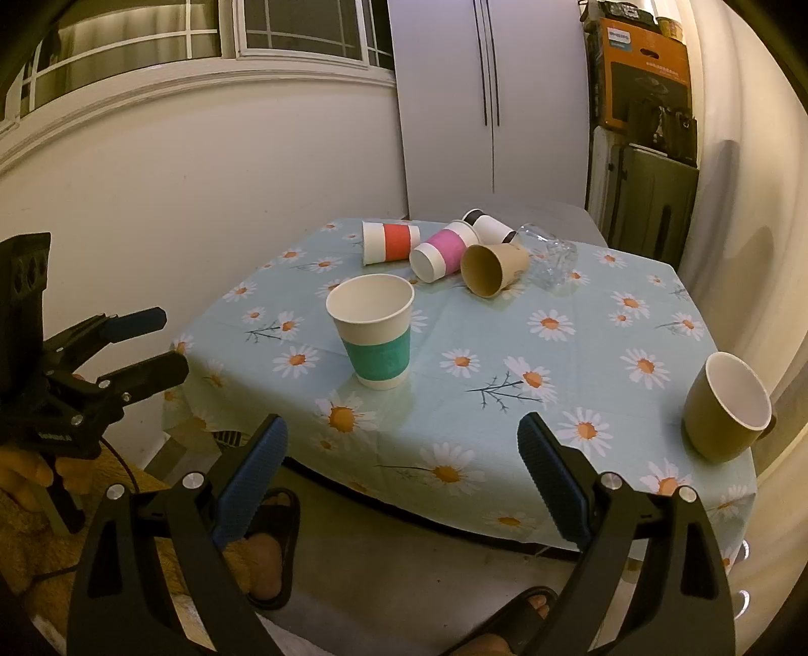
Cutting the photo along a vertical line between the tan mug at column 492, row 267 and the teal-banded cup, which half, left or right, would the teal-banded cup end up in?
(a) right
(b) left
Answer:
b
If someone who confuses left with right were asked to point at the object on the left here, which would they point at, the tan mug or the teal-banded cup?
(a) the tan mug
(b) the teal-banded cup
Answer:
a
